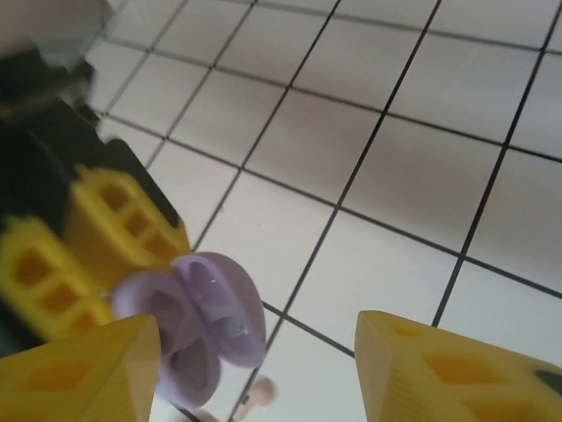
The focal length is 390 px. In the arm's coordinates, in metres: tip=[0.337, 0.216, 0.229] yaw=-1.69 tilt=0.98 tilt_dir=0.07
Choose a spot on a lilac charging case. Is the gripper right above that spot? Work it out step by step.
Lilac charging case: at (197, 337)
Going straight down, the gripper lands at: (338, 374)
Error right in the picture ~ -0.028 m
Error up in the picture ~ 0.004 m
Picture right, in the arm's axes = (cos(yaw), sin(yaw)) = (cos(-1.69), sin(-1.69)) = (-0.119, -0.993)
Picture up, in the arm's axes = (-sin(yaw), cos(yaw)) = (0.993, -0.119)
Move = error right * picture right + error up * picture up = -0.028 * (-0.119, -0.993) + 0.004 * (0.993, -0.119) = (0.007, 0.027) m
Target = tip + move = (0.337, 0.216) + (0.007, 0.027) = (0.344, 0.243) m
Distance to move = sqrt(0.007**2 + 0.027**2) = 0.028 m
Lined up (within 0.02 m)? 0.028 >= 0.02, so no
